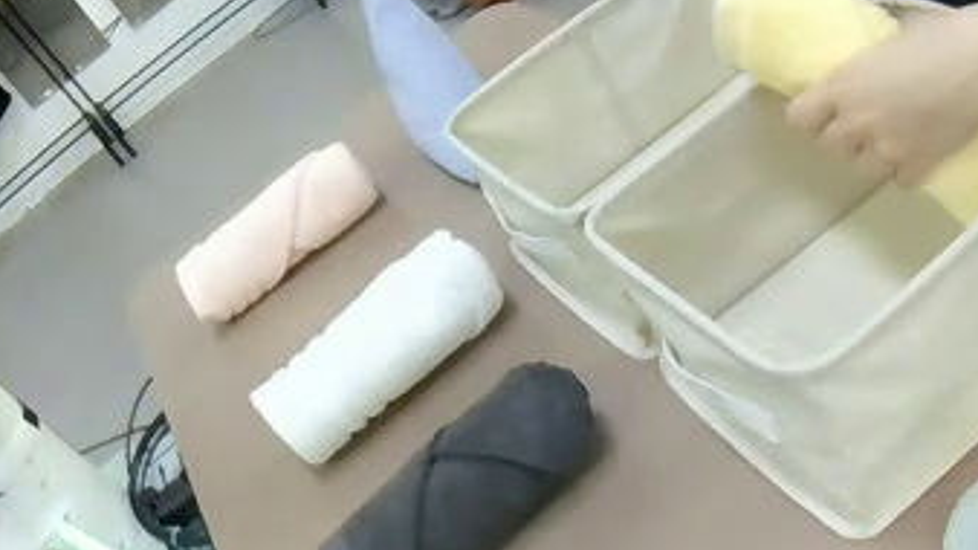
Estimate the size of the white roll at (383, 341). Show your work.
True span ≈ 21.0 cm
Endpoints: (275, 432), (483, 258)
Span in the image = √((483 − 275)² + (432 − 258)²) = 271 px
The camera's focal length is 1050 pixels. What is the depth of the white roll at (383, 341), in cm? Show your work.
Distance = focal length × true span ÷ span in the image = 1050 × 21.0 ÷ 271 = 81.4 cm
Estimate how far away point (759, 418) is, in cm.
56.0
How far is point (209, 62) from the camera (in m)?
4.372
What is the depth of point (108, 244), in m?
3.637
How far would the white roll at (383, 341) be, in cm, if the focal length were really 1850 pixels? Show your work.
Distance = focal length × true span ÷ span in the image = 1850 × 21.0 ÷ 271 = 143.4 cm
